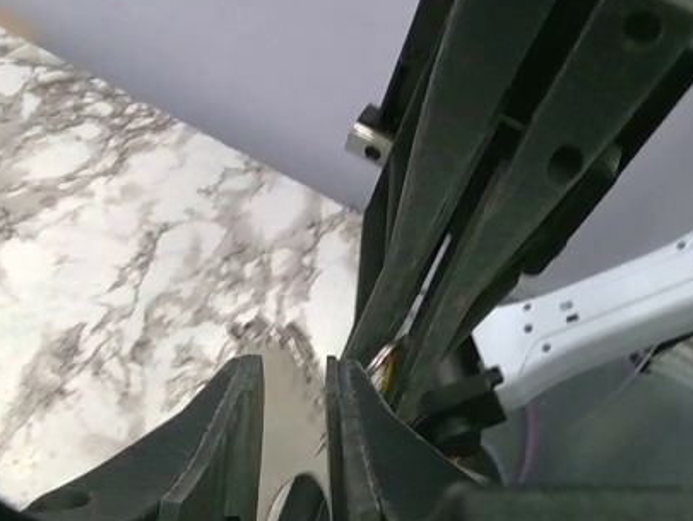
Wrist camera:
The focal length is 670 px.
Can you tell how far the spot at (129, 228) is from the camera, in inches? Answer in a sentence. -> The camera sees the spot at (129, 228) at a depth of 24.5 in.
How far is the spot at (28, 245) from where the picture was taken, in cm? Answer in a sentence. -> From the viewpoint of this photo, the spot at (28, 245) is 56.5 cm away.
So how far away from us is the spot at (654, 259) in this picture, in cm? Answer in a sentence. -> The spot at (654, 259) lies at roughly 45.9 cm from the camera.
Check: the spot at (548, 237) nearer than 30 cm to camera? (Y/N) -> Y
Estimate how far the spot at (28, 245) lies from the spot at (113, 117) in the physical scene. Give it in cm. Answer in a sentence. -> The actual distance between the spot at (113, 117) and the spot at (28, 245) is close to 20.7 cm.
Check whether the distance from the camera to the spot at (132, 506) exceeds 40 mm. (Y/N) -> Y
